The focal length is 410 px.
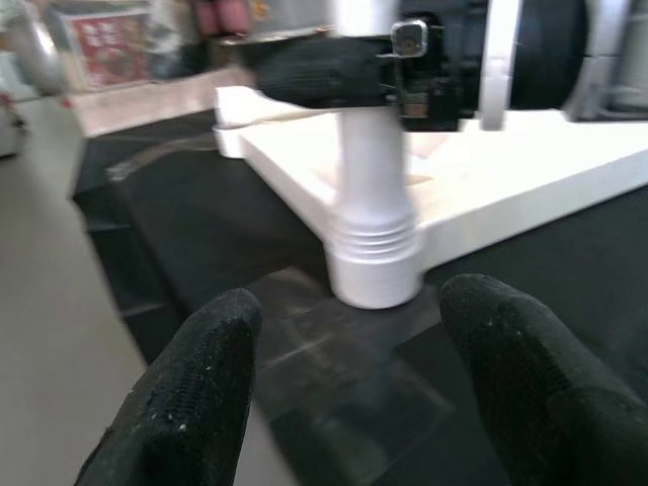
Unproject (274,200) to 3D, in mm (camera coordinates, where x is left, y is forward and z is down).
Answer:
(48, 373, -40)

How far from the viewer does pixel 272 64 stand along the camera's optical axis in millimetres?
168

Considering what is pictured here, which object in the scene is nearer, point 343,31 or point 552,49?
point 552,49

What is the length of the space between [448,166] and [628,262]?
0.534 feet

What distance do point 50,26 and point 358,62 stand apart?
125.7 centimetres

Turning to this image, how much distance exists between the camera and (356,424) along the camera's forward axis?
0.602 feet

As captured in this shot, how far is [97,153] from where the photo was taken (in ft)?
1.831

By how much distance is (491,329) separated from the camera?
79 mm

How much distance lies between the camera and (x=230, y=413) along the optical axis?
0.073 meters

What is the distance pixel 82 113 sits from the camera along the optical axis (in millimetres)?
1073

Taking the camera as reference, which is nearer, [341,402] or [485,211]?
[341,402]

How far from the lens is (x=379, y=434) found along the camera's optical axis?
0.179 meters

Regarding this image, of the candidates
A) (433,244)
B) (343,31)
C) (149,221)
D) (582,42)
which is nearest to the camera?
(582,42)

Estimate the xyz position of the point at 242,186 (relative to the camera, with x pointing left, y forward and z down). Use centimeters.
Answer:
(8.4, 40.8, -5.8)

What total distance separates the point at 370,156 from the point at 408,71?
0.047 m

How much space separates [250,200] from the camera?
37.9cm

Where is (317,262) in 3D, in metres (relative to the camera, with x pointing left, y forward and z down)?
(0.007, 0.286, 0.012)

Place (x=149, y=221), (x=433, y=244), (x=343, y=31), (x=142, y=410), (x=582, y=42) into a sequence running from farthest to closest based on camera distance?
(x=149, y=221) > (x=433, y=244) > (x=343, y=31) > (x=582, y=42) > (x=142, y=410)

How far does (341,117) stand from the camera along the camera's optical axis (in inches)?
7.41

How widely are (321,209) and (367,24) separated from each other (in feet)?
0.496

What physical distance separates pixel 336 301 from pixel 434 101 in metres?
0.135

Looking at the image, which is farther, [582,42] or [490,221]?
[490,221]

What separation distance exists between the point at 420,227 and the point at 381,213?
4.0 centimetres
